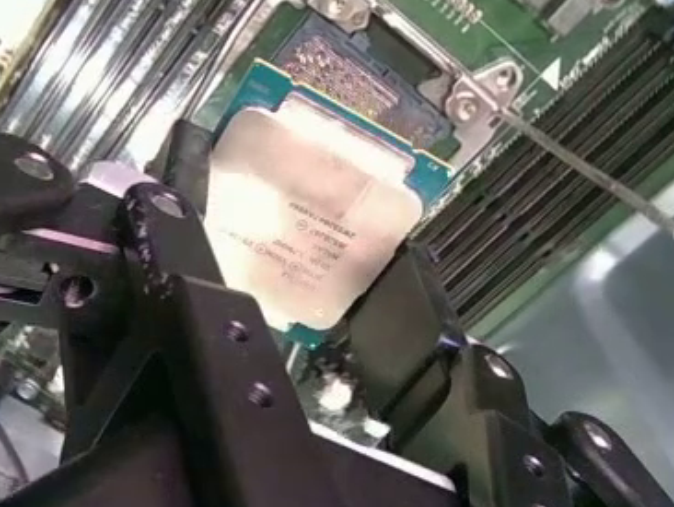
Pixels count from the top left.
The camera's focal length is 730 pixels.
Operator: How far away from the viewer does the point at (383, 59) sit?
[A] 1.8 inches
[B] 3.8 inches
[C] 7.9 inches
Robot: [C]
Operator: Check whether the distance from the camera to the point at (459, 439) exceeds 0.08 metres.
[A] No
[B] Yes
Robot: [B]
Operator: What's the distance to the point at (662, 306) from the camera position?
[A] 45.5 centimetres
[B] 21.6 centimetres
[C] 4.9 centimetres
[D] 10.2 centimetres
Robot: [B]
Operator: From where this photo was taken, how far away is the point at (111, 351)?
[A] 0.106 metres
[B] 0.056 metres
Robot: [A]
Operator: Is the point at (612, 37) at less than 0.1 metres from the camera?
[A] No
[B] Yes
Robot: [A]
